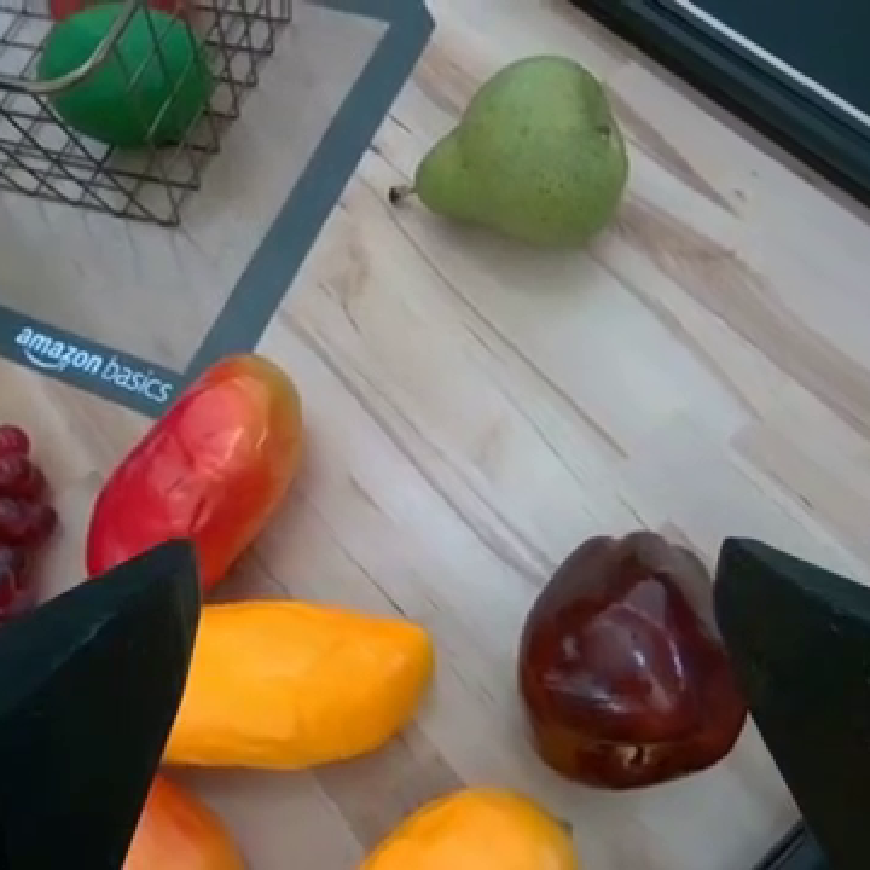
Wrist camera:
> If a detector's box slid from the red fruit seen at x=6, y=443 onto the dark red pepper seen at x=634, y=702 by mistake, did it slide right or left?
right
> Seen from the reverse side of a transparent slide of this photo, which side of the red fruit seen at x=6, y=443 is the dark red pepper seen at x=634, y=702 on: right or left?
left
